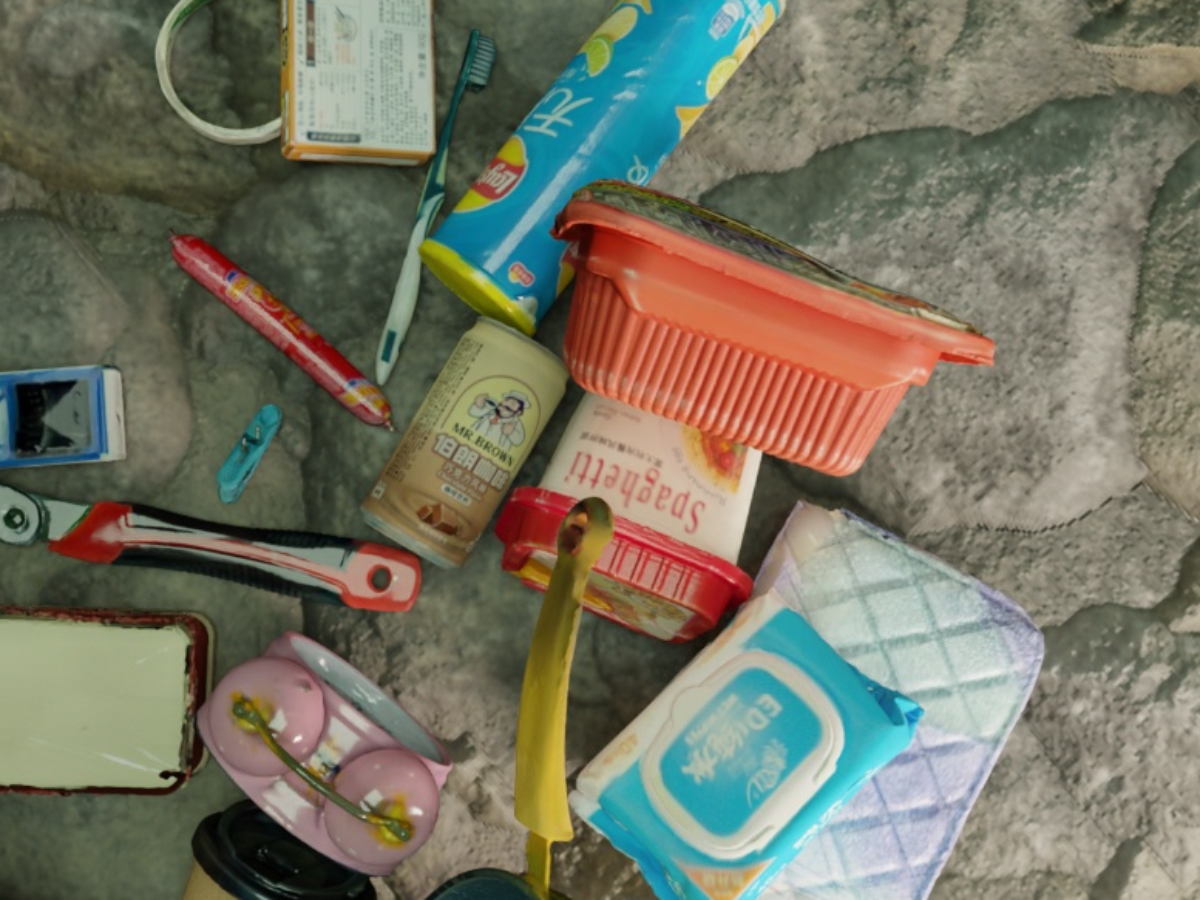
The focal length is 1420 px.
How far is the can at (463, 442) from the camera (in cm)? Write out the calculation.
Edge pixels: (531, 338), (406, 548)
Physical size ~ 12.0 cm
Apparent size = sqrt((531 - 406)**2 + (548 - 338)**2) = 244 px
Distance from the camera = focal length * physical size / apparent size = 1420 * 12.0 / 244 = 69.8 cm
